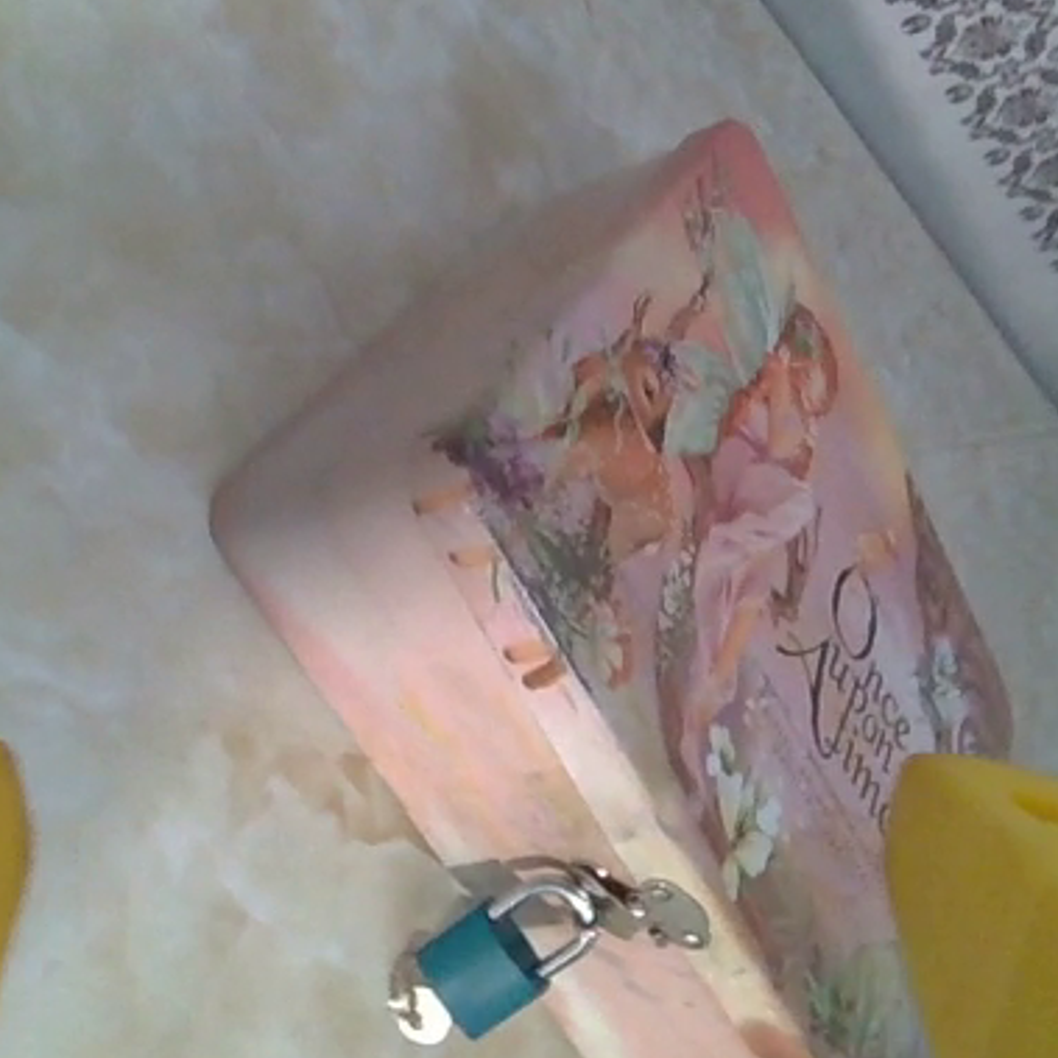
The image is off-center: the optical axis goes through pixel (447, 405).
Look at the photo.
Please state where the padlock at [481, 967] is relative to the camera as three numbers (x, y, z) in inches, using axes x right, y down, z forward.
[0.3, 5.3, 10.3]
